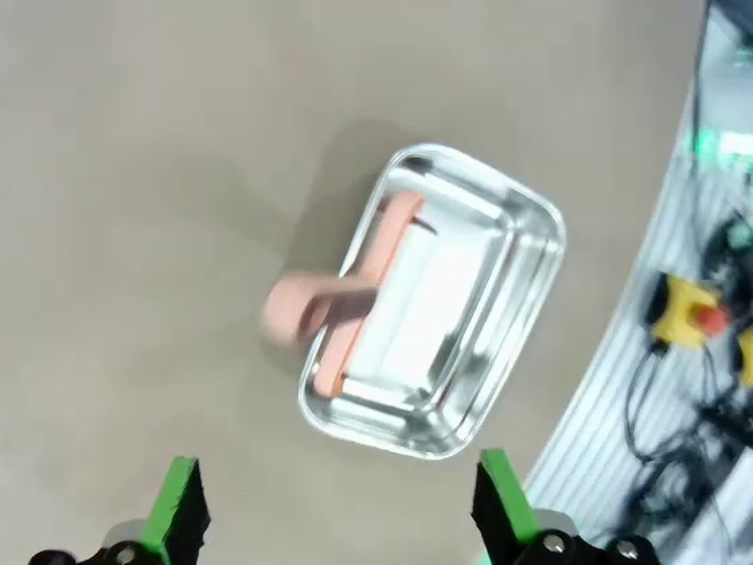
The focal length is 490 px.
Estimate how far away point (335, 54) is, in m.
0.280
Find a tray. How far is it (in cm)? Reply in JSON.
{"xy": [465, 285], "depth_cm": 34.2}
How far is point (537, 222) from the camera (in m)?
0.296
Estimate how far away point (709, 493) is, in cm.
63.6
